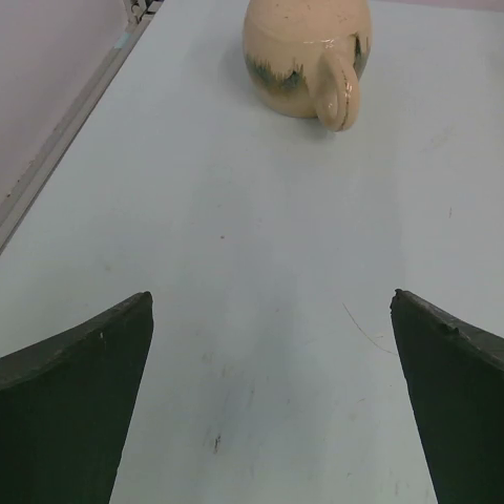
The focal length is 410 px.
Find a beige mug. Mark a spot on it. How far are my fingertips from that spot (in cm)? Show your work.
Where the fingertips would meet: at (272, 304), depth ≈ 14.9 cm
Beige mug: at (306, 53), depth ≈ 28.7 cm
Forward = object depth − fingertip depth = 28.7 − 14.9 = 13.8 cm
Right of the fingertips ≈ 2.2 cm
Down from the fingertips ≈ -16.0 cm
Distance = √(forward² + right² + down²) = √(13.8² + 2.2² + (-16.0)²) = 21.2 cm
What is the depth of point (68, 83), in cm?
40.8
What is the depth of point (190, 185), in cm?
30.3
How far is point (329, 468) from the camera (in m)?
0.202
